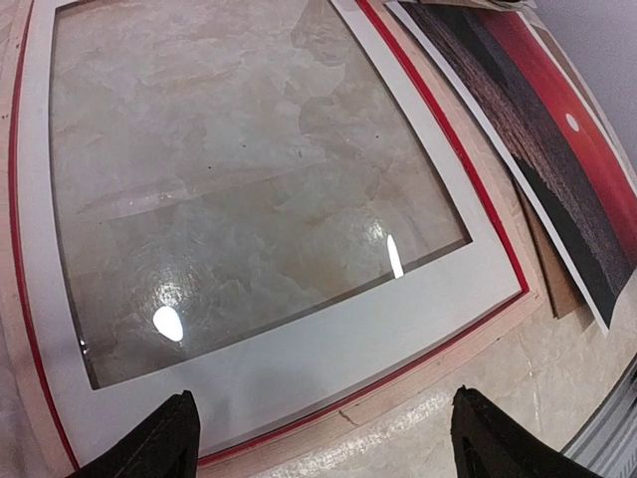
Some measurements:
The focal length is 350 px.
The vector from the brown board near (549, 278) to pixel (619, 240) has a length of 17.6 centimeters.
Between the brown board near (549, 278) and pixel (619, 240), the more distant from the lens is pixel (619, 240).
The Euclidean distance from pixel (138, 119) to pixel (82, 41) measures 10.9 centimeters.
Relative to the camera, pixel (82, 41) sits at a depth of 20.7 centimeters.
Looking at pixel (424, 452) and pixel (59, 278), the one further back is pixel (424, 452).
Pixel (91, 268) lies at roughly 16.8 centimeters from the camera.
